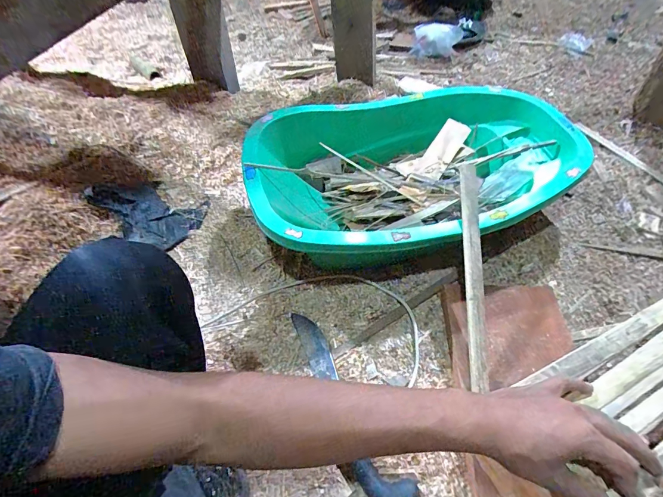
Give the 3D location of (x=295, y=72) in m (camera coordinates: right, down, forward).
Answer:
(-0.135, -0.658, 1.353)

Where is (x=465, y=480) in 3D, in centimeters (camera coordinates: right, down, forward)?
(19.9, 34.3, 53.6)

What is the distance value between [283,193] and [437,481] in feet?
1.78

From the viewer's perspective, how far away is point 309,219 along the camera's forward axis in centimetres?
72.8

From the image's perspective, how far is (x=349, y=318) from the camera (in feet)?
2.30

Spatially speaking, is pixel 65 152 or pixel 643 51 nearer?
pixel 65 152

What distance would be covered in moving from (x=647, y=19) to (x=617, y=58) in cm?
43.1

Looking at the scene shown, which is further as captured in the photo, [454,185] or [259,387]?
[454,185]

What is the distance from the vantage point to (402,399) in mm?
321

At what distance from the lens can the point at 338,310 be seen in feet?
2.33

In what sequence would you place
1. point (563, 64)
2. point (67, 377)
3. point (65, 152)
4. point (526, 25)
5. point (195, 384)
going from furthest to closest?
point (526, 25) > point (563, 64) > point (65, 152) > point (195, 384) > point (67, 377)

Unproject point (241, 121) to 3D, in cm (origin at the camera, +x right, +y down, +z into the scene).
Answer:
(-27.8, -39.3, 112.5)

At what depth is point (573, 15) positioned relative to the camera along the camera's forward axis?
1.61 m

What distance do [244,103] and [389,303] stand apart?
2.737 ft

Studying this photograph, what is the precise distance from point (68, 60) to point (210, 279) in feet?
4.80

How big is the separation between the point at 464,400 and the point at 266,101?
44.15 inches

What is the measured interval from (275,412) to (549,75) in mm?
1533

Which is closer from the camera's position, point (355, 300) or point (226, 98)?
point (355, 300)

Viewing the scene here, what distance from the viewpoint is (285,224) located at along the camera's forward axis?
61.7 cm

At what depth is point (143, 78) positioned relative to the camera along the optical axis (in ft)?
4.66

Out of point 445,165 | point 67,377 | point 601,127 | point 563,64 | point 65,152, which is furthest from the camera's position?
point 563,64

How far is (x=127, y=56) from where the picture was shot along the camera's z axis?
1559 millimetres

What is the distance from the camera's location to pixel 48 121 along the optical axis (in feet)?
3.16
